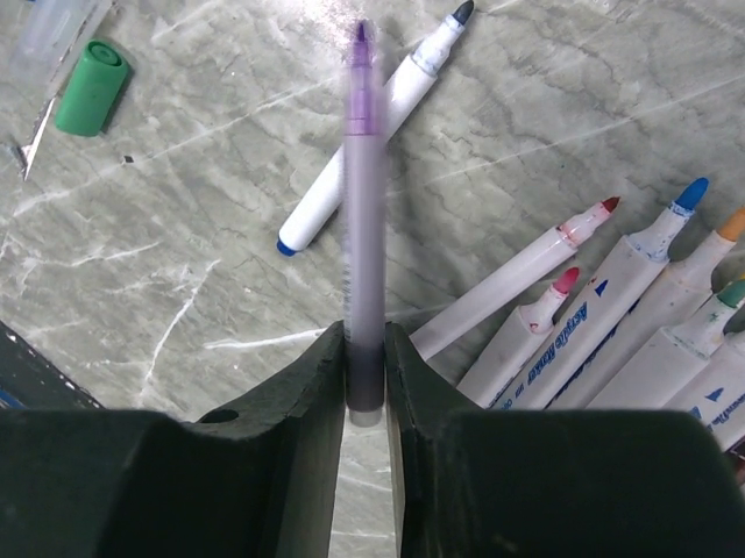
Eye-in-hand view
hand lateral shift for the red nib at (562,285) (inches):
right 2.2
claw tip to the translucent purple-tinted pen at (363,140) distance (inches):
2.5
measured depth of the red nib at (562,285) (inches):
4.9
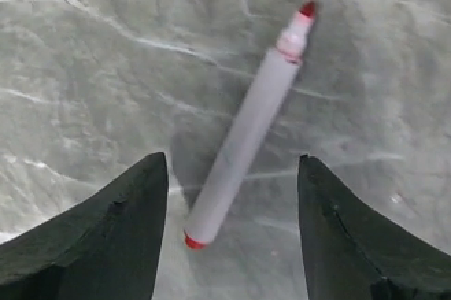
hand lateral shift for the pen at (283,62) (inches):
right 0.6
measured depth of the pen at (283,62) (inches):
5.5
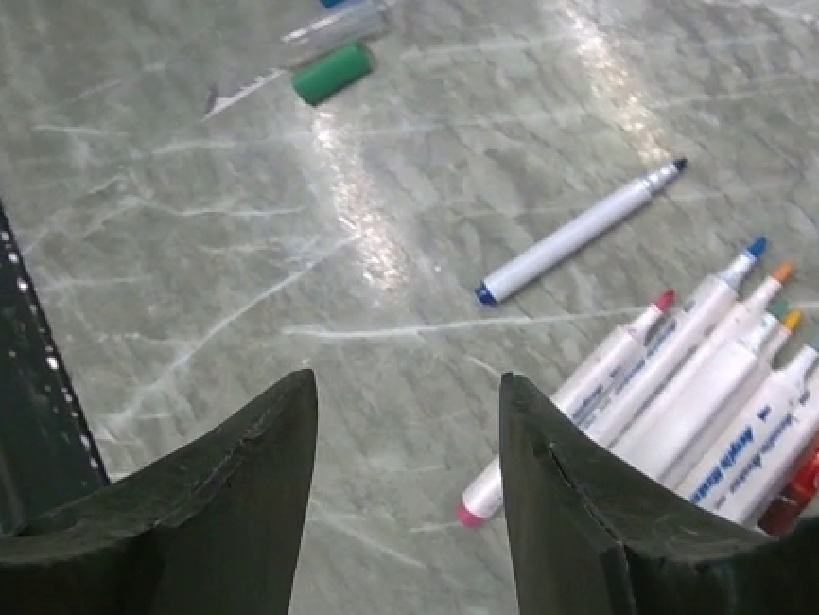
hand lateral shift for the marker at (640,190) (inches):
right 3.1
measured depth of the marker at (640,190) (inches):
10.3
